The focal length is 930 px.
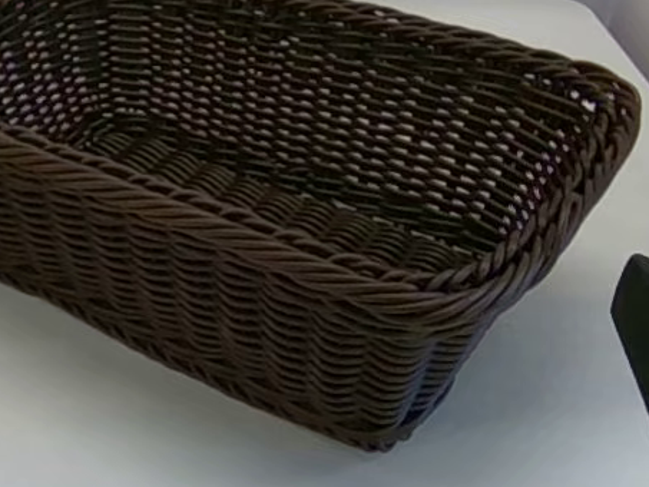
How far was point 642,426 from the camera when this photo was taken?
0.377 m

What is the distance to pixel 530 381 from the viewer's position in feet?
1.289

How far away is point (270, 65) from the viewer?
0.471 meters

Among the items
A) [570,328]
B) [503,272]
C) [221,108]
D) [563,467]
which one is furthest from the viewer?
[221,108]

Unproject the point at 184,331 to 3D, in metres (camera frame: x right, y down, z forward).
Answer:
(-0.055, 0.034, 0.356)

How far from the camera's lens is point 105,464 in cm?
33.4

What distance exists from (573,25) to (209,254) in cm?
47.2

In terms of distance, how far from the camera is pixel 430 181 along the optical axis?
1.488ft

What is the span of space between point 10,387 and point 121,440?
56 mm

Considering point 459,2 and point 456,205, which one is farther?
point 459,2

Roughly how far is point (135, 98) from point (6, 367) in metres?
0.195

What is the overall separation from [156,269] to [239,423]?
2.77 inches

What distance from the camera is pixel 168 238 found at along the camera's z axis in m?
0.322

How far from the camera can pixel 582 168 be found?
355 millimetres

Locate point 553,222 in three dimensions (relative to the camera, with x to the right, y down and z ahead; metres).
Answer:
(0.073, -0.006, 0.322)

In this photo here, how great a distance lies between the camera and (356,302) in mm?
289

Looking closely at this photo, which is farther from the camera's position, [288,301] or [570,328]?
[570,328]

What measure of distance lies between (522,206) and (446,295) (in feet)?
0.510

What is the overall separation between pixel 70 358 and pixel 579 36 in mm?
460

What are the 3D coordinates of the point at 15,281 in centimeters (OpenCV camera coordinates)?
(-14.1, 1.7, 40.7)

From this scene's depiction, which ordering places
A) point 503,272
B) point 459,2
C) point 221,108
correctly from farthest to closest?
point 459,2 → point 221,108 → point 503,272

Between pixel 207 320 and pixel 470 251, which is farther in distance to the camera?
pixel 470 251

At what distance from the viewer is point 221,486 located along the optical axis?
0.331m
